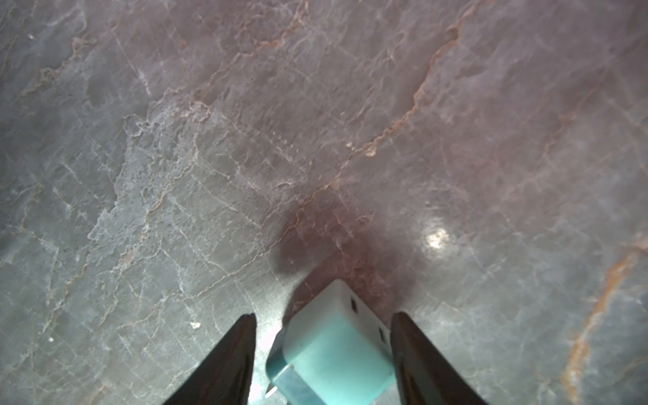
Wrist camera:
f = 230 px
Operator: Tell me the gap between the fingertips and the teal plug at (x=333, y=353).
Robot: 0.011 meters
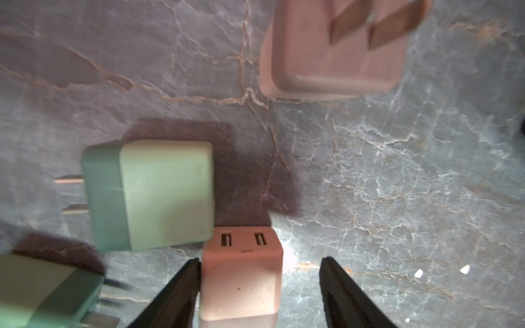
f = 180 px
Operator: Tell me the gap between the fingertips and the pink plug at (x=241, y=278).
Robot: 0.013 meters
